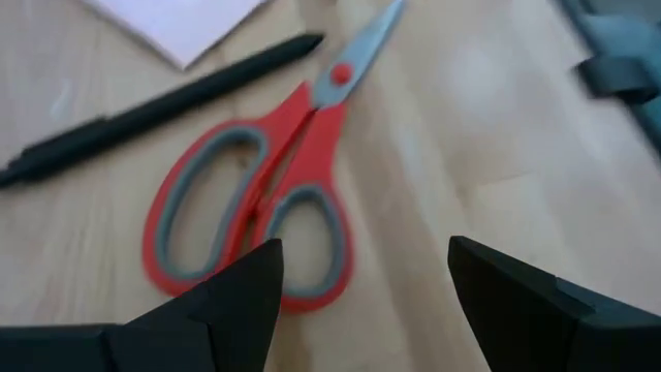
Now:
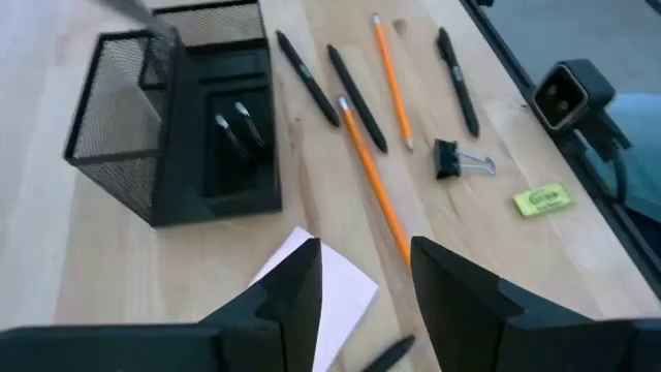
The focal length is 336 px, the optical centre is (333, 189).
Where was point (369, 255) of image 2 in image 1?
out of view
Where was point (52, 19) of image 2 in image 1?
out of view
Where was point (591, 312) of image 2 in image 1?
[522, 51]
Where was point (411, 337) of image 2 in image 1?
[320, 36]
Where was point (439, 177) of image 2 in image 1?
out of view
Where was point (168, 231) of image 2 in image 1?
out of view
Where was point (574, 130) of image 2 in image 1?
out of view
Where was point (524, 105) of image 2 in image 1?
out of view
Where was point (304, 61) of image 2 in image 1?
out of view
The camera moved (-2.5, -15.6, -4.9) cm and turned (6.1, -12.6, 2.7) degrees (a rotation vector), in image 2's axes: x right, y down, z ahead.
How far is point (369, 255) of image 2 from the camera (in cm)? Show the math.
Match in image 1: out of view, so can't triangulate
Depth by eye ≈ 25.0 cm
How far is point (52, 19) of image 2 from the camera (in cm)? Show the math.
Match in image 1: out of view, so can't triangulate
Depth by eye ≈ 38.6 cm
